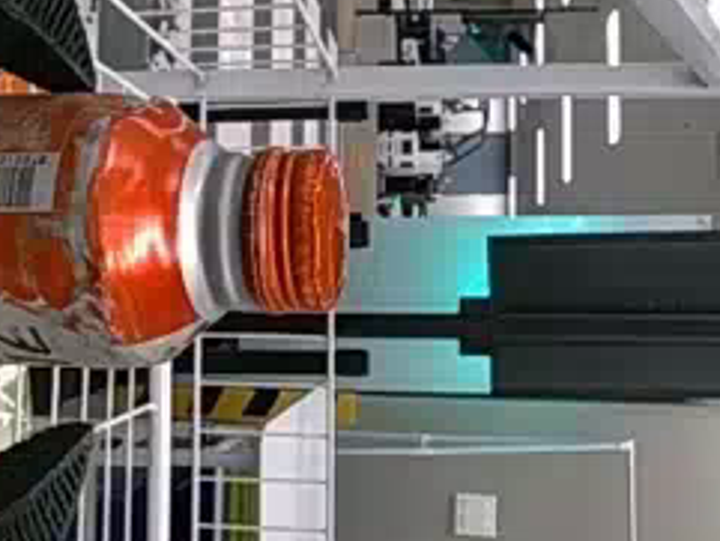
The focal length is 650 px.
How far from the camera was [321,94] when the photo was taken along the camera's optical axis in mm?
357

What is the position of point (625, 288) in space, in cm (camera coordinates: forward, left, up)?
(123.4, -50.4, -3.4)

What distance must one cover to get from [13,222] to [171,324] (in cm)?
3.6

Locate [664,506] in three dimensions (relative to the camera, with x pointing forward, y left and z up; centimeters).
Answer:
(182.9, -85.5, -66.3)

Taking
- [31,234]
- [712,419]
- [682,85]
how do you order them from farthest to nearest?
[712,419] → [682,85] → [31,234]

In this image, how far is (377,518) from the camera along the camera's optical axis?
195.7cm

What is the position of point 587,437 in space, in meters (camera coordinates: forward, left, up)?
(1.866, -0.650, -0.479)

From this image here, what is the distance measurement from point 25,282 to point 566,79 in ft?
0.98

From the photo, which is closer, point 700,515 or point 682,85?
point 682,85

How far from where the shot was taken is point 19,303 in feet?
0.41

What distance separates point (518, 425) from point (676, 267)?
33.01 inches

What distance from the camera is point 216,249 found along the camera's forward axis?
13.3cm

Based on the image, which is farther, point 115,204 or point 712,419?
point 712,419

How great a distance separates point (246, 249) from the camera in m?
0.13

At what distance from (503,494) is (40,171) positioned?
1954mm

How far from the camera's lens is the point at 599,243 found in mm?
1254

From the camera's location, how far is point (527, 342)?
1213mm

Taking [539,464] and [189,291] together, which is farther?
[539,464]

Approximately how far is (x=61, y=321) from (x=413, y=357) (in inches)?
74.80

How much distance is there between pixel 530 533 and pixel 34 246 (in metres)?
1.99

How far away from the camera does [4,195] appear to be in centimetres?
12.3

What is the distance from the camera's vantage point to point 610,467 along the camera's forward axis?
6.038 ft

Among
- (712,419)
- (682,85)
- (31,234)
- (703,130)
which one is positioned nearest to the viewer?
(31,234)
